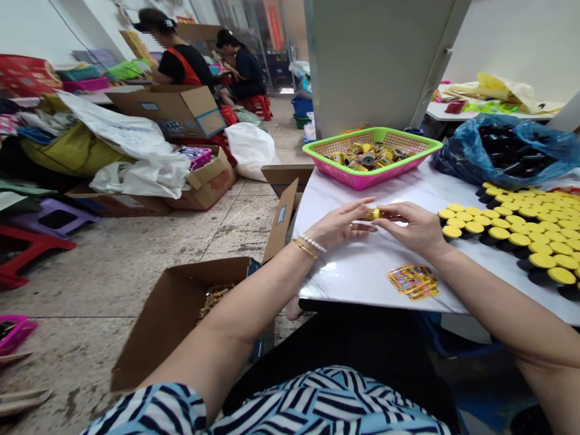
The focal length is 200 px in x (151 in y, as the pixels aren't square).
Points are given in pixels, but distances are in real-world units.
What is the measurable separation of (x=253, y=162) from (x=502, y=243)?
162.3 centimetres

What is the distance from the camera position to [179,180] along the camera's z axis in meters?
1.329

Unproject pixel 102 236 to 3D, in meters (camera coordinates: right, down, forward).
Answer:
(-1.315, 0.183, 1.735)

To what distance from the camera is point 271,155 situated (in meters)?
1.688

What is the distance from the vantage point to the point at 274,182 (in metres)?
1.112

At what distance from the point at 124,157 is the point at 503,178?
1.916 meters

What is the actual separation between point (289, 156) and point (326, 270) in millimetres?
1961

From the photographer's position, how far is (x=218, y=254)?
1.300 m

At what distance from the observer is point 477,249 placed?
1.053 ft

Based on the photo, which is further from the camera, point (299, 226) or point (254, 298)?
point (299, 226)

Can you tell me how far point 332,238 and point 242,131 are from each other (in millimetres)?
1750

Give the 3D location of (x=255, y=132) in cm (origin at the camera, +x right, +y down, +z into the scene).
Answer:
(-26.9, -95.0, 172.3)

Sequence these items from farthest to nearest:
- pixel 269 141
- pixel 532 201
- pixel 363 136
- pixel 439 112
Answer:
pixel 269 141, pixel 439 112, pixel 363 136, pixel 532 201

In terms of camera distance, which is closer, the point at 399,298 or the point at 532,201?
the point at 399,298

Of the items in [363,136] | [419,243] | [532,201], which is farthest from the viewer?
[363,136]

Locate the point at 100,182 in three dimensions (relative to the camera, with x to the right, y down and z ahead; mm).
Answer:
(-1156, -291, 1501)

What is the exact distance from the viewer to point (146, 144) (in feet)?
4.561

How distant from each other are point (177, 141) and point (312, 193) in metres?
1.694

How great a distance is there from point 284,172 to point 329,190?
57.4 centimetres

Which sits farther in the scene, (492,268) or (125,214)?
(125,214)

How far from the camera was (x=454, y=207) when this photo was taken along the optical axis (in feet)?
1.174

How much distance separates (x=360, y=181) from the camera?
46.4 cm

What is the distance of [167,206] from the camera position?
64.04 inches
